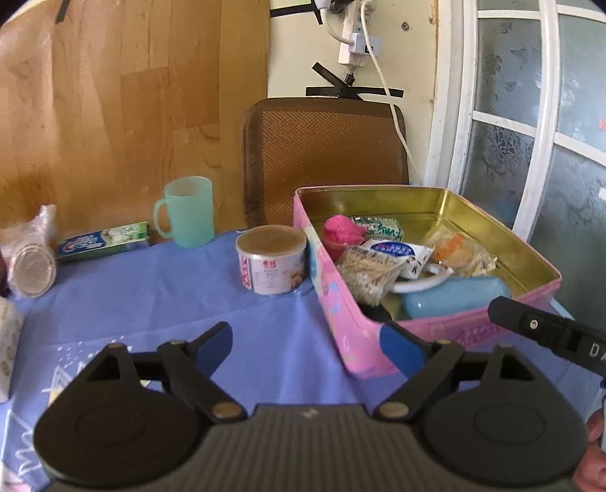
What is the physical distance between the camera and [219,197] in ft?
1.757

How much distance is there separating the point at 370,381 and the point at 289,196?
1.313ft

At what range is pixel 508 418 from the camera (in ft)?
0.153

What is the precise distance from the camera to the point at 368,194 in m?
0.498

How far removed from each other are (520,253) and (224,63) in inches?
23.11

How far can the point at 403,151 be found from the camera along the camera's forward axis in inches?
23.29

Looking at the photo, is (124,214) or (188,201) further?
(124,214)

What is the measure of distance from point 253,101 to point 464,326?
49.6 cm

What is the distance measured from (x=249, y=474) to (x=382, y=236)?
406 mm

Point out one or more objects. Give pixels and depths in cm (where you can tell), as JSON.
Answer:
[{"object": "blue label", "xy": [396, 252]}, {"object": "red-and-white label", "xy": [271, 265], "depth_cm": 32.2}, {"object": "blue tablecloth", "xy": [159, 288], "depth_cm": 34.7}, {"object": "pink rectangular tin box", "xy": [341, 322], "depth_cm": 24.9}]

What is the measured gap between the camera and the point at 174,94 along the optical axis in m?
0.402

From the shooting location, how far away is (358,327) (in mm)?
214

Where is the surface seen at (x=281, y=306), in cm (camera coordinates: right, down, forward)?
(-3.4, 5.6, 32.1)

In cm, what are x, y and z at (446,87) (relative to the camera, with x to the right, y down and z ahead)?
(33.5, -41.9, 53.8)

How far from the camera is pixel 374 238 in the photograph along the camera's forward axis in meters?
0.413

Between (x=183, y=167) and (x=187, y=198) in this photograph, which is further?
(x=183, y=167)

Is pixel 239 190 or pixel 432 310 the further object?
pixel 239 190

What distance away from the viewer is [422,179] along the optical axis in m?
0.696
